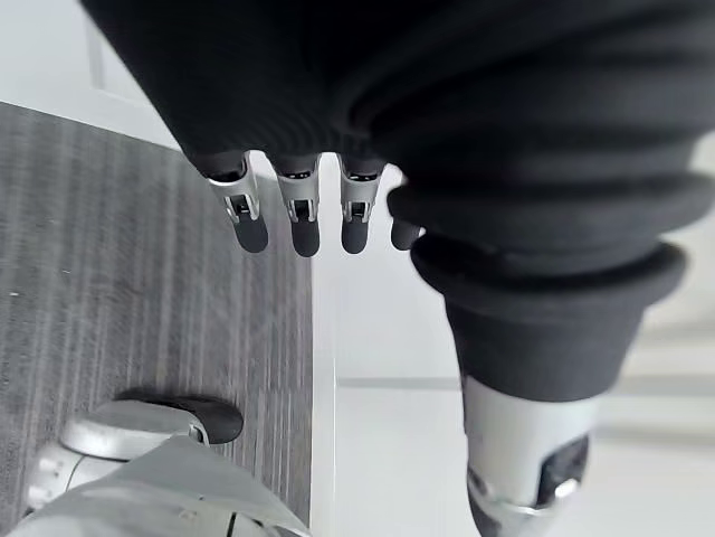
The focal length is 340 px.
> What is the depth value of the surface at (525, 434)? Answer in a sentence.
The estimated depth of the surface at (525, 434) from the camera is 2.4 inches.
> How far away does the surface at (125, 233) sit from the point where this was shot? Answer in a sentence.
The surface at (125, 233) lies at roughly 20.6 inches from the camera.
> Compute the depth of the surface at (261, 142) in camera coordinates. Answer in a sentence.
Seen from the camera, the surface at (261, 142) lies at a depth of 3.0 inches.
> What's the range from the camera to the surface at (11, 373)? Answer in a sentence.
The surface at (11, 373) has a depth from the camera of 16.8 inches.
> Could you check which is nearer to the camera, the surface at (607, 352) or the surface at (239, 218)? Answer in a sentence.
In the depth comparison of the surface at (607, 352) and the surface at (239, 218), the closer one is the surface at (607, 352).
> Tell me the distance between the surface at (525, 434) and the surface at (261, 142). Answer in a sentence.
The distance separating the surface at (525, 434) and the surface at (261, 142) is roughly 3.1 inches.
